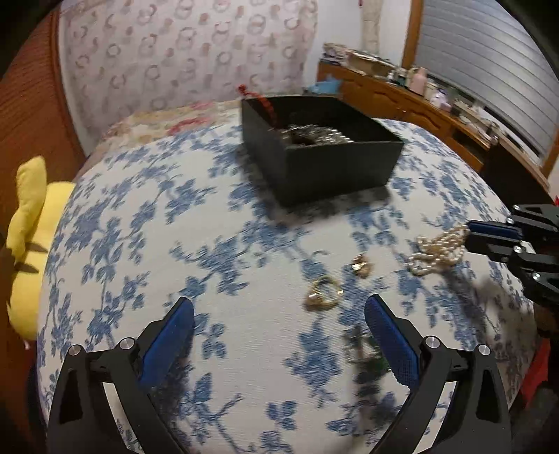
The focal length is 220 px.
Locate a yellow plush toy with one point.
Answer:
[27,240]

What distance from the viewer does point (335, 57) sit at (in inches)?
58.48

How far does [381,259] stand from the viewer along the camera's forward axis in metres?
0.152

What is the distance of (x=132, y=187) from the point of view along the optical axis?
0.187m

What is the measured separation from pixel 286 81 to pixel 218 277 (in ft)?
7.365

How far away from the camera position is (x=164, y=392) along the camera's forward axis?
86 millimetres

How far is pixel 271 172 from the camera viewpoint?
172 millimetres

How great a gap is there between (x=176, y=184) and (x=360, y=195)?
18.0 centimetres

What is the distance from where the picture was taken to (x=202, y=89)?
4.984 ft

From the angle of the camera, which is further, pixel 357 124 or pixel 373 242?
pixel 357 124

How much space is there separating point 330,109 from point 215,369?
0.296 m

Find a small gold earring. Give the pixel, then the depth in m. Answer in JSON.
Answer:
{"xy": [361, 265], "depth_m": 0.146}

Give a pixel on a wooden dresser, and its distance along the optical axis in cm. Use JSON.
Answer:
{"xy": [419, 104], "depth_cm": 98.6}

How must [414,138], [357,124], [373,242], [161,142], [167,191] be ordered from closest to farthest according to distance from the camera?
[373,242] < [167,191] < [357,124] < [161,142] < [414,138]

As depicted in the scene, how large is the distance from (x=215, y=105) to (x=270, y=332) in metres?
1.343

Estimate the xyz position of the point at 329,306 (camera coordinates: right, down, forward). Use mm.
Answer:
(31, 43, 128)

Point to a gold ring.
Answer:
[322,297]

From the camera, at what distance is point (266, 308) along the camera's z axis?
125mm

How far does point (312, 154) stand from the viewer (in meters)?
0.139

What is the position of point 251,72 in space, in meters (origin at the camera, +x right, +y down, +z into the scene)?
(-0.257, -1.539, 1.556)

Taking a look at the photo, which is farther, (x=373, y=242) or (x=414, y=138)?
(x=414, y=138)
